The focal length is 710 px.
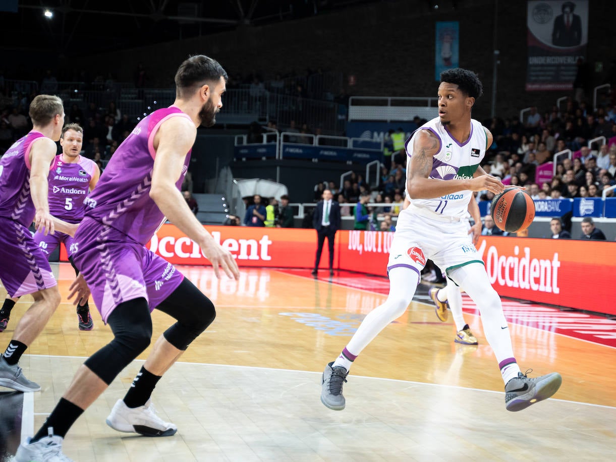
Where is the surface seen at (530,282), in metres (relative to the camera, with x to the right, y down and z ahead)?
(3.65, 0.85, 11.66)

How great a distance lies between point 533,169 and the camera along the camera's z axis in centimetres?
1878

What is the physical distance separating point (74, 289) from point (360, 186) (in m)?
19.0

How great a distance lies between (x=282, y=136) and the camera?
24.7m

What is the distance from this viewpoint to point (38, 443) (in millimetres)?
3138

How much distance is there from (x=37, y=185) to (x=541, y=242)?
860cm

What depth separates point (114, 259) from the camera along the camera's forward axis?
11.3 feet

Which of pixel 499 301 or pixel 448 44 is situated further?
pixel 448 44

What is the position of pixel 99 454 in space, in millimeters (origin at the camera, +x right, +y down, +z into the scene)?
(-1033, 1110, 3539)

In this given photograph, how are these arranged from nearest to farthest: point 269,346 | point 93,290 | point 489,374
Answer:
point 93,290 → point 489,374 → point 269,346

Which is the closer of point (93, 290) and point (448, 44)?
point (93, 290)

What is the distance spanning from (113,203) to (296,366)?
9.49 feet

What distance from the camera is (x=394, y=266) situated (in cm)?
462

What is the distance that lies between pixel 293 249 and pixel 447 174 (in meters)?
13.5

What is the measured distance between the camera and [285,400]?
4.76 m

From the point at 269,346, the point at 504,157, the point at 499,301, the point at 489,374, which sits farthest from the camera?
the point at 504,157

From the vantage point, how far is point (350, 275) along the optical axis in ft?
54.1

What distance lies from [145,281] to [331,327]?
489 cm

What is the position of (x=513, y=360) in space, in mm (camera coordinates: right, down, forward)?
(1241, 782, 4290)

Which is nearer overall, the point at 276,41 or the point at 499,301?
the point at 499,301

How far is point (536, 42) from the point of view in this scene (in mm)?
25039

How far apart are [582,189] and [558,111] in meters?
9.83

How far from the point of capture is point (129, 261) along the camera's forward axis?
3.45 m
